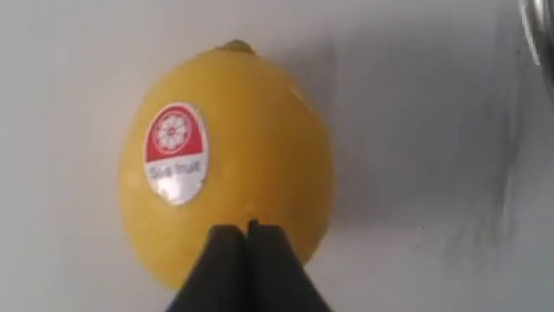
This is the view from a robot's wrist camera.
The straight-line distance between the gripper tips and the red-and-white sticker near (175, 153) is 40 mm.
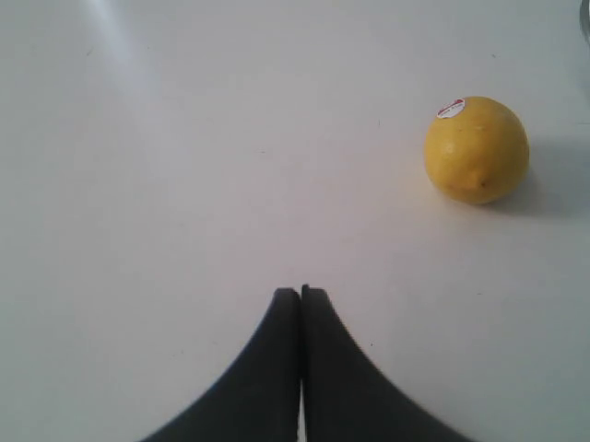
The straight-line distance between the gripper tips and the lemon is 159 mm.
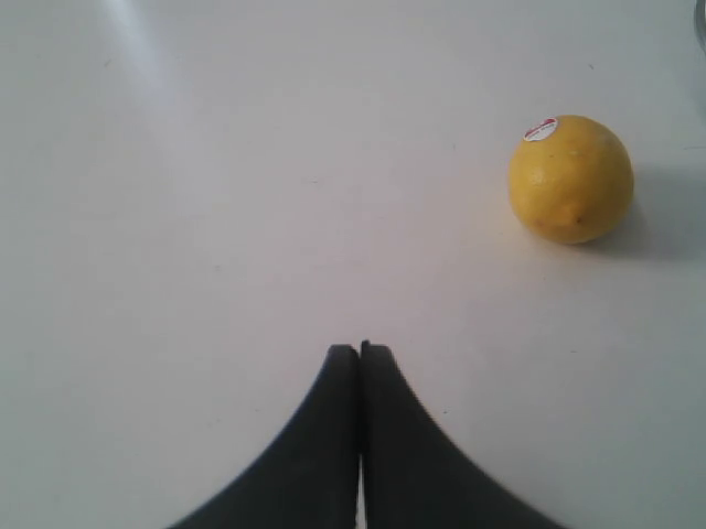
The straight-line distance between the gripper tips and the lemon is 159 mm.
